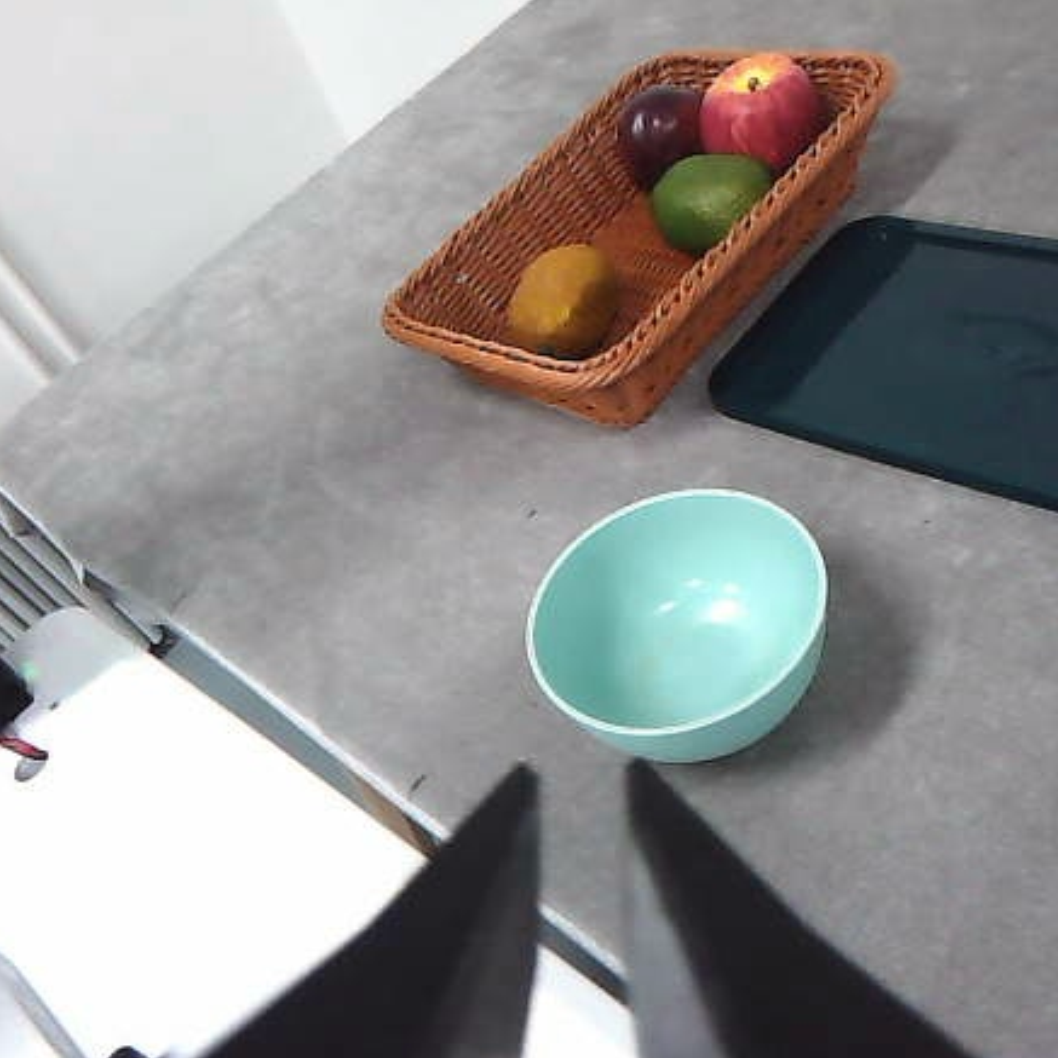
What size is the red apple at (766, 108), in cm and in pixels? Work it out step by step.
Physical size ≈ 6.7 cm
Edge pixels: (708, 91), (819, 124)
Size in the image = sqrt((819 - 708)^2 + (124 - 91)^2) = 116 px
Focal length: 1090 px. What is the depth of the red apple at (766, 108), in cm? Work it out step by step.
Depth = focal length * physical size / size in the image = 1090 * 6.7 / 116 = 63.0 cm
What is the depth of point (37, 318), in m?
1.462
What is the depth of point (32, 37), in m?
1.356
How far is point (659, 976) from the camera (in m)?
0.098
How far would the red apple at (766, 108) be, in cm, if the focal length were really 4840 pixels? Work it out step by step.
Depth = focal length * physical size / size in the image = 4840 * 6.7 / 116 = 279.6 cm
